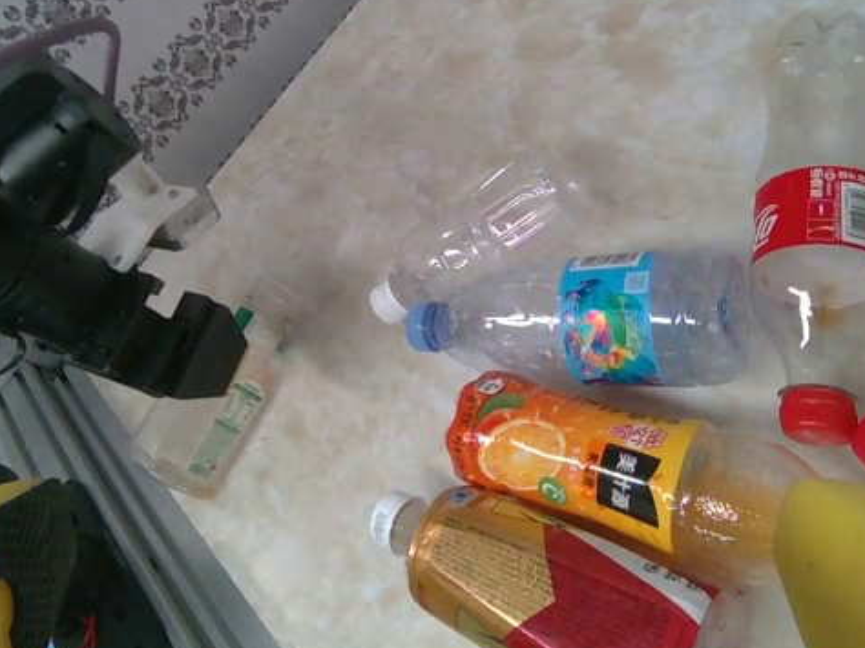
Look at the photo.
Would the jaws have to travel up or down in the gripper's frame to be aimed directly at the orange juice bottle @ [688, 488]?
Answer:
down
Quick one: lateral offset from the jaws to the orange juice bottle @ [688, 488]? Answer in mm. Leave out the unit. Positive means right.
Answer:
114
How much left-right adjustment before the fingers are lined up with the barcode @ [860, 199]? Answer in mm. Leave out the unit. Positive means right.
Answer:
207
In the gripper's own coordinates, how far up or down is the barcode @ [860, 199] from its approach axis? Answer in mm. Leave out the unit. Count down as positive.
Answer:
54
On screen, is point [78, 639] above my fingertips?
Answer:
no
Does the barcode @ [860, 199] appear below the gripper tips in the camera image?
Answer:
no
